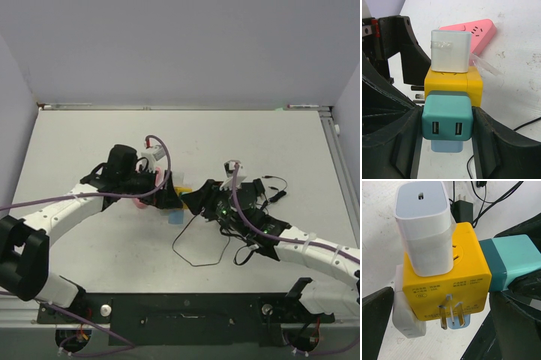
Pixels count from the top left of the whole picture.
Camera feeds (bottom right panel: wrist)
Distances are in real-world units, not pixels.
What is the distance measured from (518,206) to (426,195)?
1.465 ft

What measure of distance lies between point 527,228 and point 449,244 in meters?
0.090

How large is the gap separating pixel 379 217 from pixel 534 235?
202 mm

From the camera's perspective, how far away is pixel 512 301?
4.22 inches

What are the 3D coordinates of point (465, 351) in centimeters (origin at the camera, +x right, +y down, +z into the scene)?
(3.1, 17.6, 34.8)

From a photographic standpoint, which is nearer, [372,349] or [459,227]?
[372,349]

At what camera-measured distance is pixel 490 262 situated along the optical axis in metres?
0.121

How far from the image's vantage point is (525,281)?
0.117 meters

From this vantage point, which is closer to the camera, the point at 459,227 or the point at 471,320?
the point at 459,227

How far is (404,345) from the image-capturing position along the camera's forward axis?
261 mm

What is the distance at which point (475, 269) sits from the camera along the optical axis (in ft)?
0.345

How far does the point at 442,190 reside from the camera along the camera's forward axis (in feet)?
0.265

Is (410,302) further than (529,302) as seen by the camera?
No

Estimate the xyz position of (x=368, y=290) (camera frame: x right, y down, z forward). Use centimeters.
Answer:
(-11.8, 2.8, 22.4)

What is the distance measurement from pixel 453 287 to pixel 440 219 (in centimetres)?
4.9

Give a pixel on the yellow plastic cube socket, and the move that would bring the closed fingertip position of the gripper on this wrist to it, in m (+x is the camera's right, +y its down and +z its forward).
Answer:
(449, 274), offset (0.009, -0.016, -0.046)

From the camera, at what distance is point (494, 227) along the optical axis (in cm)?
39.1

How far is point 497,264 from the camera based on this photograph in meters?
0.119
